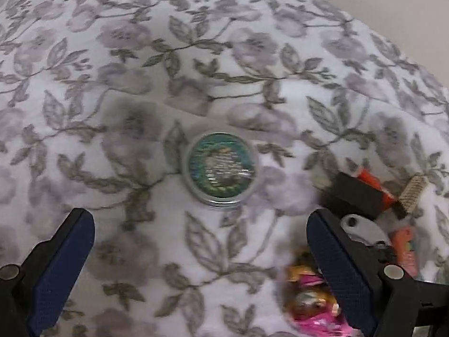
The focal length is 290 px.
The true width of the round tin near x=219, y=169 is 65 mm.
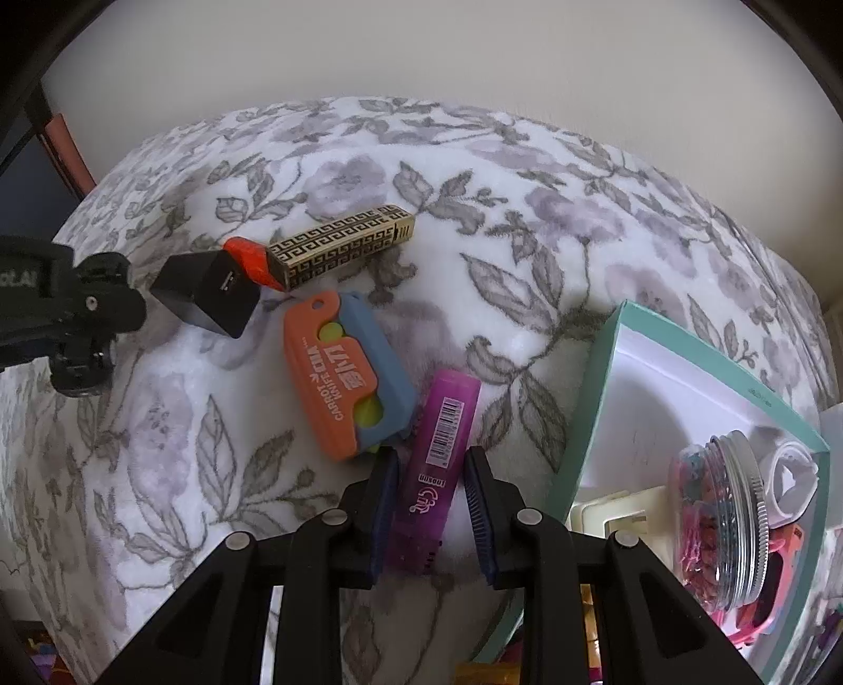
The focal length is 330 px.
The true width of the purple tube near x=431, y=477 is 19 mm.
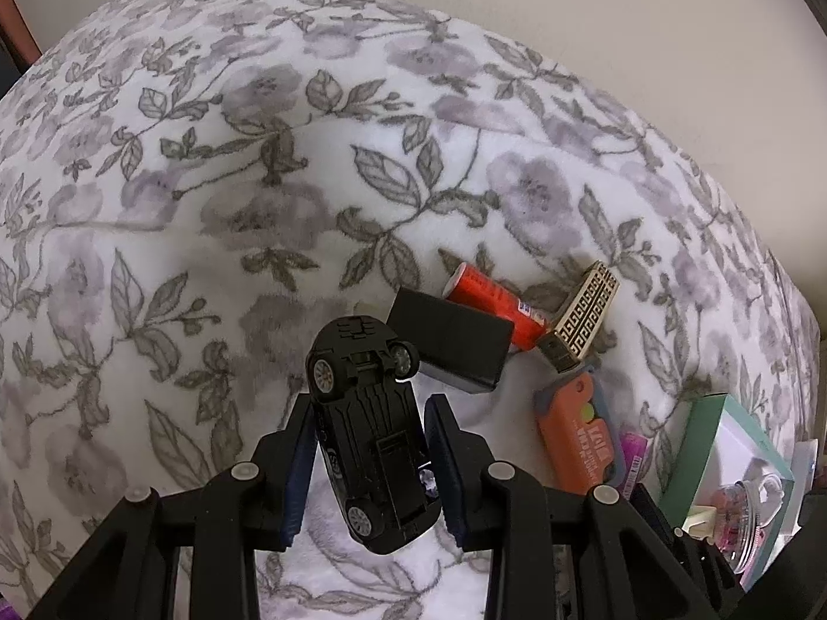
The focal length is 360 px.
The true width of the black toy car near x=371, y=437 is 32 mm.
